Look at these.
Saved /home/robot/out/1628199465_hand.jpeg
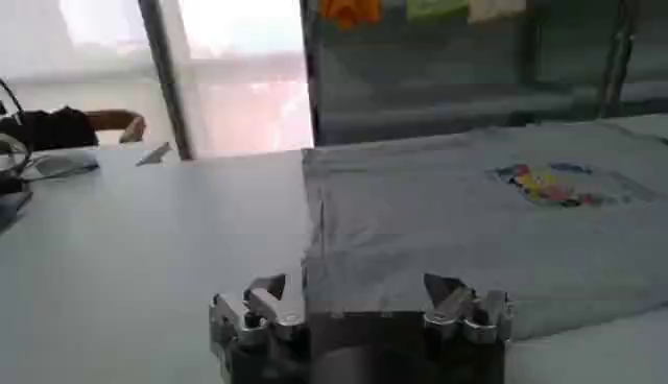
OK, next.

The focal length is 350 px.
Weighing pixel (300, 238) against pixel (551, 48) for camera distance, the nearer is pixel (300, 238).
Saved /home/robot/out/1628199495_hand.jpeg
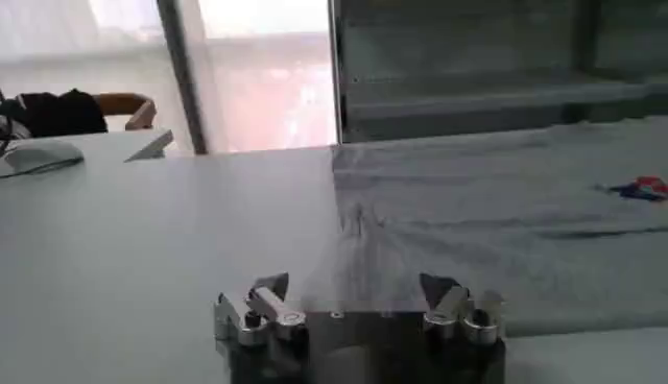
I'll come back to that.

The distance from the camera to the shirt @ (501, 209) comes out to 13 inches.
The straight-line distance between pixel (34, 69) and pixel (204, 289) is 77 inches.
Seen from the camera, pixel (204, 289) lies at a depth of 10 inches.
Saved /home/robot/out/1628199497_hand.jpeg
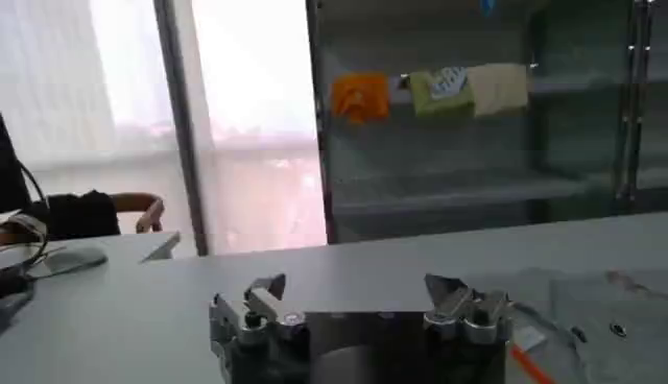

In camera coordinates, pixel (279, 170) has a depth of 70 inches.
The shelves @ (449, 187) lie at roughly 51 inches from the camera.
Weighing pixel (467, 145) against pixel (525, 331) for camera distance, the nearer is pixel (525, 331).
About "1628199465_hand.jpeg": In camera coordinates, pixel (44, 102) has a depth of 67 inches.
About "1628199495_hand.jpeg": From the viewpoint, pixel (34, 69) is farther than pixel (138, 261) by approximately 51 inches.
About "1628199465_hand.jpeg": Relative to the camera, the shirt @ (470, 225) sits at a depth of 14 inches.
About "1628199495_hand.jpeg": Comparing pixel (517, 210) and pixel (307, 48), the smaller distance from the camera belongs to pixel (517, 210).
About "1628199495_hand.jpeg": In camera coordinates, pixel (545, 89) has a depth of 42 inches.
